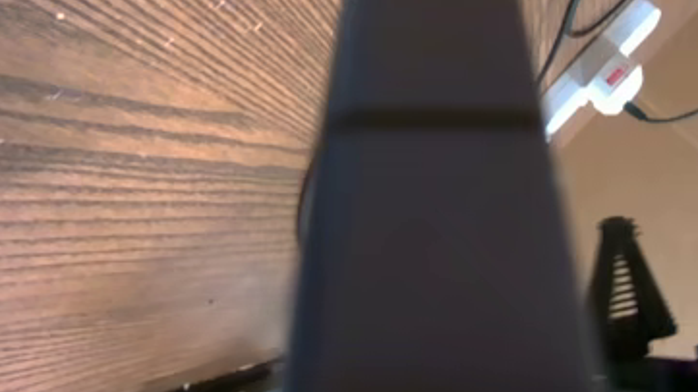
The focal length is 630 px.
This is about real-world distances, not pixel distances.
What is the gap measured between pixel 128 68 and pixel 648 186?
2.921ft

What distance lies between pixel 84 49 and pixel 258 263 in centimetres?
22.7

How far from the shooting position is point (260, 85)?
243 mm

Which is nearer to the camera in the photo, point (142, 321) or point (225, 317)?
point (142, 321)

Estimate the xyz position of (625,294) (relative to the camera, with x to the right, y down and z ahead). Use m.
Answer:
(0.157, 0.056, 0.342)

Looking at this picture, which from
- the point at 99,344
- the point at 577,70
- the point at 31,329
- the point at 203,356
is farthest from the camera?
the point at 577,70

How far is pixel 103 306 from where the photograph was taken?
0.949 feet

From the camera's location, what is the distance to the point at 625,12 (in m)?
0.556

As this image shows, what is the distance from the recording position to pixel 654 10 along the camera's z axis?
550 millimetres

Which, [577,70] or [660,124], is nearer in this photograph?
[577,70]

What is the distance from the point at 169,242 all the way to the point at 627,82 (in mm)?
437

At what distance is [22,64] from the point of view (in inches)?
6.47

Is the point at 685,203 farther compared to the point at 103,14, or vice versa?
the point at 685,203

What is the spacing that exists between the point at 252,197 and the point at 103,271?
7.4 cm

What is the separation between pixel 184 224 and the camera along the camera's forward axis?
0.285 m

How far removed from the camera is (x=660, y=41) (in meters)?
0.846

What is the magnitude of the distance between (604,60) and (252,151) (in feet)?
1.331

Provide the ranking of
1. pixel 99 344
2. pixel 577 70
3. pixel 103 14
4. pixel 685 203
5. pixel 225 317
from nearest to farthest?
pixel 103 14 < pixel 99 344 < pixel 225 317 < pixel 577 70 < pixel 685 203

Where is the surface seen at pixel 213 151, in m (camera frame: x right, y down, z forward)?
(-0.052, -0.018, 0.255)

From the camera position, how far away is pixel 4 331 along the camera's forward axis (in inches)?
9.88

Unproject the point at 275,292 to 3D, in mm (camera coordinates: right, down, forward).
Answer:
(-50, 67, 454)

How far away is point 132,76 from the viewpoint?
0.192 meters

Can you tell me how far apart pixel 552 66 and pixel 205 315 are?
0.347 metres
